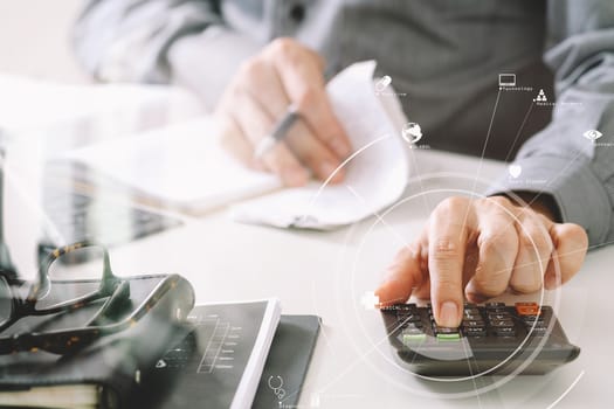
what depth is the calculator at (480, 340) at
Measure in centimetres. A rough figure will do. 60
